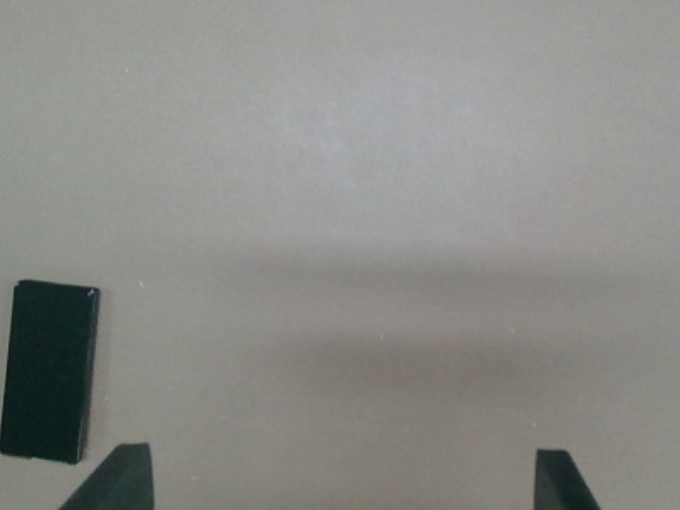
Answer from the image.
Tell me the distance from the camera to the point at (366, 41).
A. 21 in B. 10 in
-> A
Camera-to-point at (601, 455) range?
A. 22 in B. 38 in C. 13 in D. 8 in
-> A
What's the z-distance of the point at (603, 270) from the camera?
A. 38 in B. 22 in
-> B
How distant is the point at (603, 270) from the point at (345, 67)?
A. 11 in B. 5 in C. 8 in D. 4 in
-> A
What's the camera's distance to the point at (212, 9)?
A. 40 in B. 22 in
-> B
